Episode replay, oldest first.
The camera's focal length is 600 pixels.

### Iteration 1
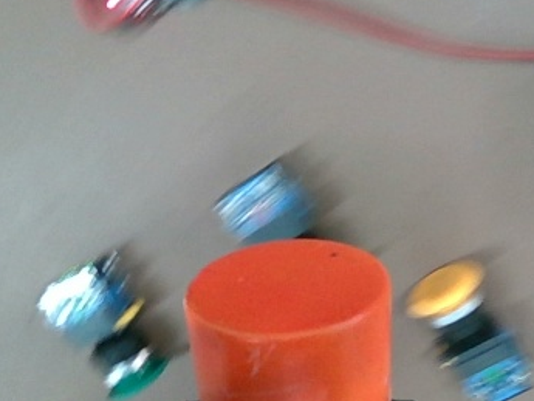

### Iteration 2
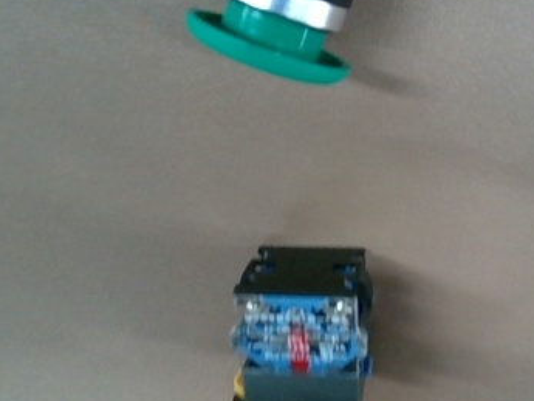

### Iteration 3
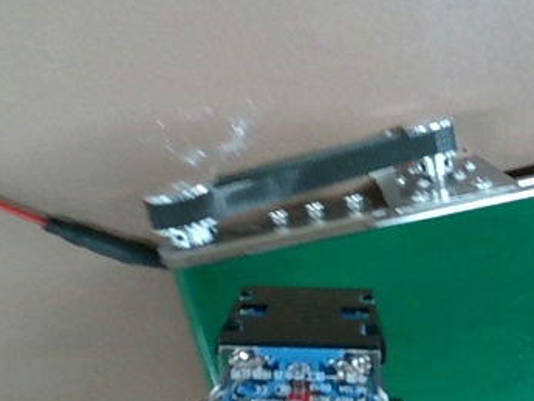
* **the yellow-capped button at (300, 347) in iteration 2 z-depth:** 15.9 centimetres
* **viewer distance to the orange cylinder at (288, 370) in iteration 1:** 11.3 centimetres
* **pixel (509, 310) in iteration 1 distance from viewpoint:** 33.5 centimetres
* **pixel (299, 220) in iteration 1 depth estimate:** 31.5 centimetres
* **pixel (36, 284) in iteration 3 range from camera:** 30.7 centimetres
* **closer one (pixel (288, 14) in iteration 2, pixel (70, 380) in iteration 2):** Pixel (288, 14) in iteration 2
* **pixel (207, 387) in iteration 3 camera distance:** 31.7 centimetres
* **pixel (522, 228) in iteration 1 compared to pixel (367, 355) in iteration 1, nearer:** Pixel (367, 355) in iteration 1
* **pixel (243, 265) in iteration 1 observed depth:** 13.6 centimetres
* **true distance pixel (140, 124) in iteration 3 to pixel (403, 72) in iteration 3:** 12.3 centimetres
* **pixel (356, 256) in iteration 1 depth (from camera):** 13.5 centimetres
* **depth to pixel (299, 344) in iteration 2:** 15.8 centimetres
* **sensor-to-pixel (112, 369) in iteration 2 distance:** 21.2 centimetres
